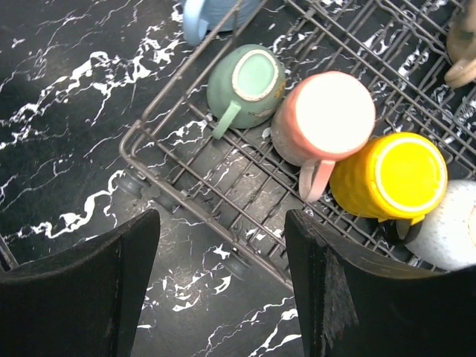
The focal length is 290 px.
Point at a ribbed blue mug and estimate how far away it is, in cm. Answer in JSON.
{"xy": [207, 18], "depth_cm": 33.7}
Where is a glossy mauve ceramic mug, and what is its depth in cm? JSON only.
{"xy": [323, 123], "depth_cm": 26.0}
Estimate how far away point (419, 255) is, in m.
0.320
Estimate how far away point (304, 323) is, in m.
0.111
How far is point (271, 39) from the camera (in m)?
0.366
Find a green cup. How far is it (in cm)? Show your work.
Position in the image: (245, 89)
Edge pixels: (207, 100), (284, 73)
Span in pixels = √((284 − 207)² + (100 − 73)²) = 82 px
True span ≈ 8.7 cm
Depth = focal length × true span / span in pixels = 290 × 8.7 / 82 = 30.8 cm
